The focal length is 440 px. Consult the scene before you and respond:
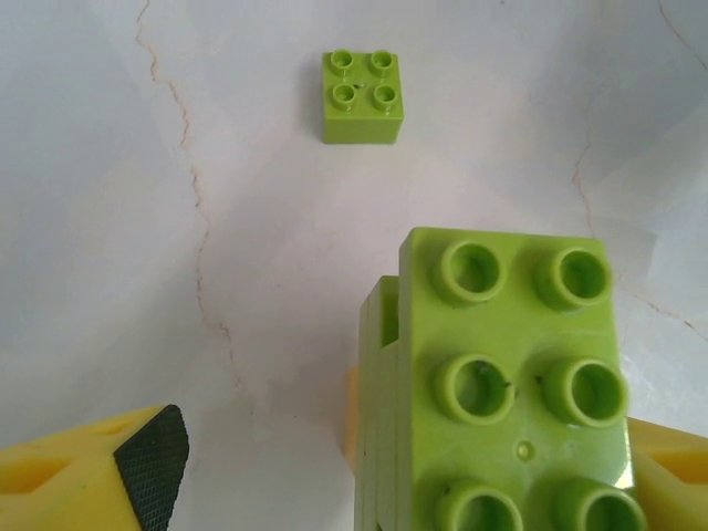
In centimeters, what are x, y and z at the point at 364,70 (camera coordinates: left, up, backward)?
(-0.4, 7.9, -17.6)

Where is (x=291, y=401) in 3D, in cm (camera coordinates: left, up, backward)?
(2.3, -4.9, -15.6)

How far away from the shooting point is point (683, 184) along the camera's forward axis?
0.200 metres

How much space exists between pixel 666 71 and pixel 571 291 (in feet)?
0.720

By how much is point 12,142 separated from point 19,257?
49 mm

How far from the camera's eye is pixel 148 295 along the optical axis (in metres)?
0.161

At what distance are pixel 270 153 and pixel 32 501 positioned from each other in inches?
5.83

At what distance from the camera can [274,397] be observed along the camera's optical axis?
0.512ft

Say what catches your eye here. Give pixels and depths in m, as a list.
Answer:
- green toy brick (498, 387): 0.060 m

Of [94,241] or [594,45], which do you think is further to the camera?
[594,45]

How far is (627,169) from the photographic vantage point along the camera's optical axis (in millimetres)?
199

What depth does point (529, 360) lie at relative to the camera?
0.203ft

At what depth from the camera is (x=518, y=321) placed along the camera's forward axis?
2.48 inches

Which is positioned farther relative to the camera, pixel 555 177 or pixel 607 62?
pixel 607 62

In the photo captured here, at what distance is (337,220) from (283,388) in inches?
2.70

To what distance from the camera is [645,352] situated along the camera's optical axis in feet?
0.576

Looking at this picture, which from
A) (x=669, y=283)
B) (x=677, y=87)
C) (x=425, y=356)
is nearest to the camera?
(x=425, y=356)

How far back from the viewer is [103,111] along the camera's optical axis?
0.180 m
